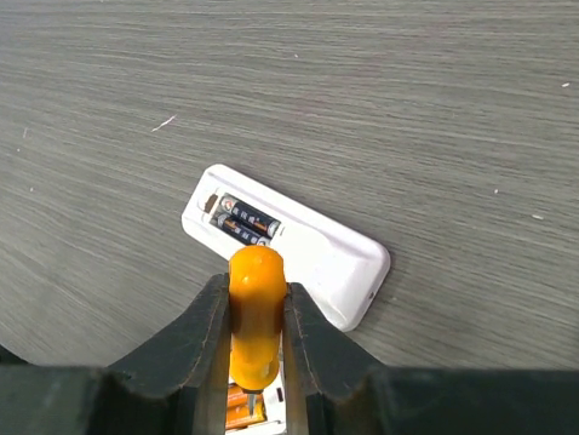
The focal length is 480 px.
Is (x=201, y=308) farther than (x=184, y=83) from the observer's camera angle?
No

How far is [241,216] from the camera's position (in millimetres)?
274

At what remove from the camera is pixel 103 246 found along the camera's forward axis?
351 millimetres

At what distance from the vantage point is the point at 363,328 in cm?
24.3

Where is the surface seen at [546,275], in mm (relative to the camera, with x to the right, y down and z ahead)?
(112, 26, 211)

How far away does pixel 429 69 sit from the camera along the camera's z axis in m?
0.26

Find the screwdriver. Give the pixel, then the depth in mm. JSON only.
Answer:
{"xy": [256, 337], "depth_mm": 131}

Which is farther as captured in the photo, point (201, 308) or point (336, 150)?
point (336, 150)

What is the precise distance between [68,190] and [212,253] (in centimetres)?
17.0

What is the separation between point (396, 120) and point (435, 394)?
24.5 cm

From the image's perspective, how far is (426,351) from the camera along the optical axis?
0.23 metres

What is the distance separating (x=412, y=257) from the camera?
24.1 centimetres

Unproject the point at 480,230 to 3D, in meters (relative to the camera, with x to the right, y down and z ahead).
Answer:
(0.090, 0.006, 0.229)

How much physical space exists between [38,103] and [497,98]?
1.330 feet

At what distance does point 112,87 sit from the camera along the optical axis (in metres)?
0.40

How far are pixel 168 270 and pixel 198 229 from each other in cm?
4.6

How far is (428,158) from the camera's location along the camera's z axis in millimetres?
251

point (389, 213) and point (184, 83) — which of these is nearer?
point (389, 213)
